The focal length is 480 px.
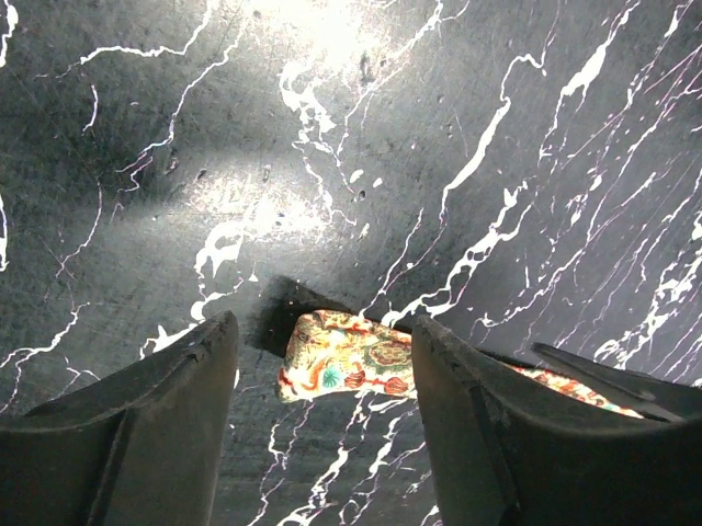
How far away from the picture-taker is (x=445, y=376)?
0.109 metres

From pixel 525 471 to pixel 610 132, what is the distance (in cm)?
24.8

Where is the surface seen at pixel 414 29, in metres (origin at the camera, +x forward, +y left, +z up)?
(0.188, -0.025, 0.092)

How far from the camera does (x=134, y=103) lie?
15.9cm

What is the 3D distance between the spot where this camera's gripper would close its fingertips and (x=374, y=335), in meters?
0.098

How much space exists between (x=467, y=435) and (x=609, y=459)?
0.047m

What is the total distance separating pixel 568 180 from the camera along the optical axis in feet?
0.875

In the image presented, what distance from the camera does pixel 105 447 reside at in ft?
0.204

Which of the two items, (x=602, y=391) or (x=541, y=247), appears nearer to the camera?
(x=602, y=391)

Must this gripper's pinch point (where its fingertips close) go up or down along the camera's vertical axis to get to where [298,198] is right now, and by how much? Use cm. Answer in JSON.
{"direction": "up", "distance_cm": 4.7}

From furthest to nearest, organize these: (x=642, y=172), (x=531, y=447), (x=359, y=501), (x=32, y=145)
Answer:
(x=359, y=501)
(x=642, y=172)
(x=32, y=145)
(x=531, y=447)

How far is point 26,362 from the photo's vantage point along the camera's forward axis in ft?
0.615

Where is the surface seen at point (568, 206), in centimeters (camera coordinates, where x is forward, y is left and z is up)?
(27.8, -12.5, 3.3)

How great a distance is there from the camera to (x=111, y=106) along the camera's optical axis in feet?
0.515

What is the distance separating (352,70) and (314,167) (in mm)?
41

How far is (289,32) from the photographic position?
169 mm

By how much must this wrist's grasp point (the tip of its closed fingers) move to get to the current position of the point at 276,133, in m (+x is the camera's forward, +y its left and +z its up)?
(0.036, 0.020, 0.070)

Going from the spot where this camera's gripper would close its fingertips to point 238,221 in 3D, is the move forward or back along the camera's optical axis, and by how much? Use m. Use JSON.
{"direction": "forward", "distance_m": 0.048}

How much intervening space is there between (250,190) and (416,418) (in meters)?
0.203

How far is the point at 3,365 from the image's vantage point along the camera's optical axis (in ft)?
0.604

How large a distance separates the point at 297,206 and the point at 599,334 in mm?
274

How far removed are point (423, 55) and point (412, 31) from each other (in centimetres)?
1.1

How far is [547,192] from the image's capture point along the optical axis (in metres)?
0.264

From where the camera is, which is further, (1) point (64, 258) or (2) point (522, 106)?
(2) point (522, 106)

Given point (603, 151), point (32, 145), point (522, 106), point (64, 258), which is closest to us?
point (32, 145)

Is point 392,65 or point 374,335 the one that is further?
point 374,335

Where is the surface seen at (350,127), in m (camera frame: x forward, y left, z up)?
(0.197, 0.000, 0.056)
